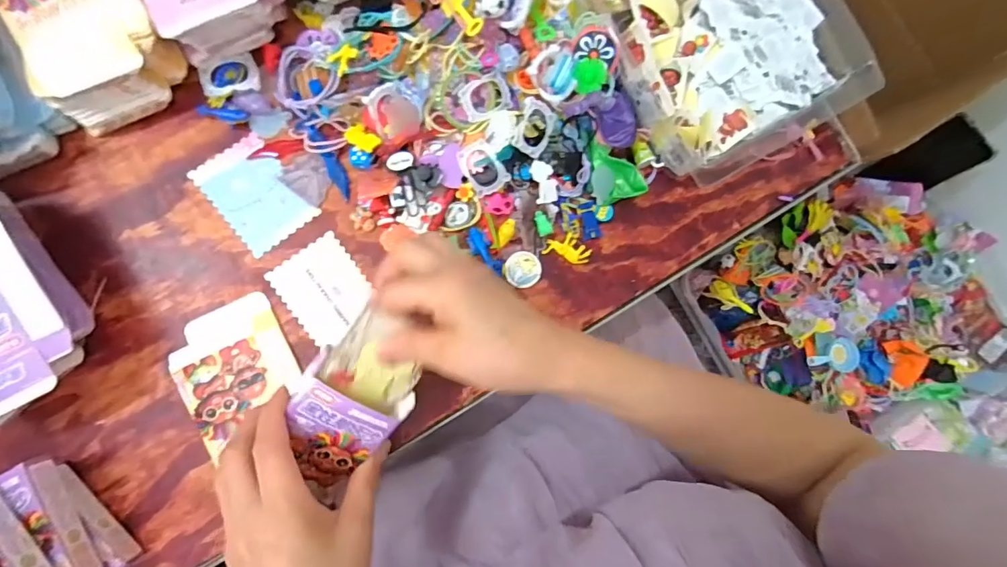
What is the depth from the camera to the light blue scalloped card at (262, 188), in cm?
37.6
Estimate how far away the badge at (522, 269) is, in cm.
39.3
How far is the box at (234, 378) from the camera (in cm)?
35.9
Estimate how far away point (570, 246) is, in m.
0.40
